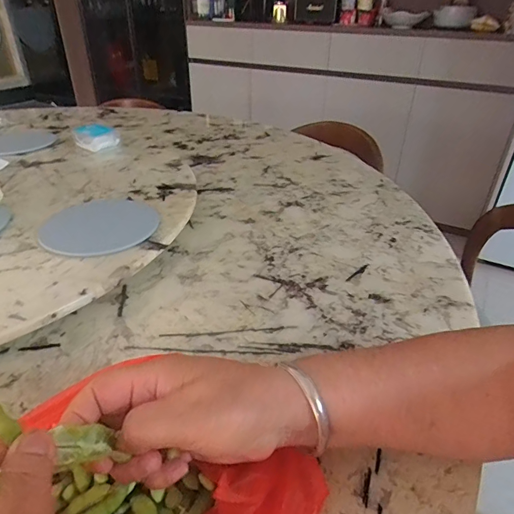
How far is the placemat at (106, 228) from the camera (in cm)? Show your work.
Edge pixels: (38, 237), (160, 217)
Physical span ~ 17.3 cm
Span in the image = sqrt((160 - 38)**2 + (237 - 217)**2) = 124 px
Focal length ~ 400 px
Depth = focal length * physical span / span in the image = 400 * 17.3 / 124 = 55.8 cm
